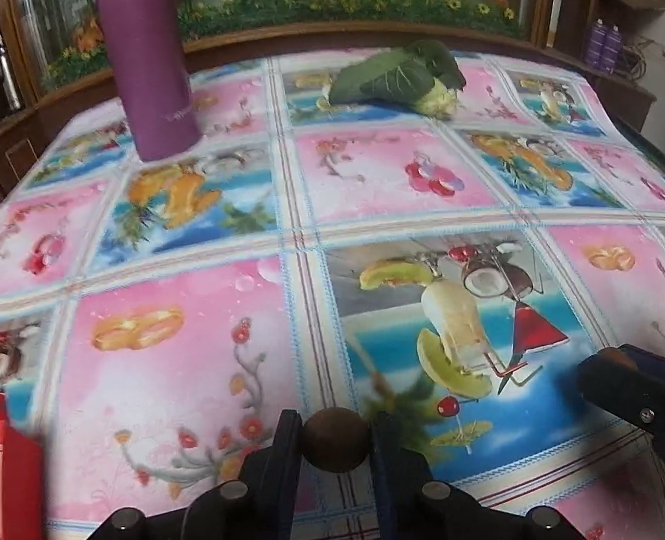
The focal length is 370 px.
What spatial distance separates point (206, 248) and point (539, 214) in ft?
0.708

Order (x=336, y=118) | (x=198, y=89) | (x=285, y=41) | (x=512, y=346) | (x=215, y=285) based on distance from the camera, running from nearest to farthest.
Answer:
(x=512, y=346)
(x=215, y=285)
(x=336, y=118)
(x=198, y=89)
(x=285, y=41)

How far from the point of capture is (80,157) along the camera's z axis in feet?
1.042

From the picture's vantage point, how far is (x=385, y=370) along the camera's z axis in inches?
5.71

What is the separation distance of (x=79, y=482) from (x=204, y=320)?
0.321 feet

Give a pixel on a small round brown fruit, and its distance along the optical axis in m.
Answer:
(335, 444), 0.105 m

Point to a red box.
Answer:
(22, 494)

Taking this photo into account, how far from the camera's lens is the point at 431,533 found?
0.061 meters

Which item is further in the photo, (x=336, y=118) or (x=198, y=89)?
(x=198, y=89)

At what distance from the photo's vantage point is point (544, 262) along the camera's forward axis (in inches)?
7.43

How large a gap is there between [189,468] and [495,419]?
12.3 cm

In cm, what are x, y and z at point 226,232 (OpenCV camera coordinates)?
(-6.2, -2.3, 20.9)

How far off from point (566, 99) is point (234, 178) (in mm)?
460

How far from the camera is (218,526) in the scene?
2.30 inches

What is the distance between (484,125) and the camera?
0.327 meters

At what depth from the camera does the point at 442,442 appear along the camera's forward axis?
0.401 ft

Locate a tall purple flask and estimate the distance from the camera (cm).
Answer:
[149, 45], 22.1 cm

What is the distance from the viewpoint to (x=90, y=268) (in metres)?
0.197

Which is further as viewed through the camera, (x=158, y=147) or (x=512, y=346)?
(x=158, y=147)

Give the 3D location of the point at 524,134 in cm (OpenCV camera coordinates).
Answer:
(19.5, -14.8, 32.3)
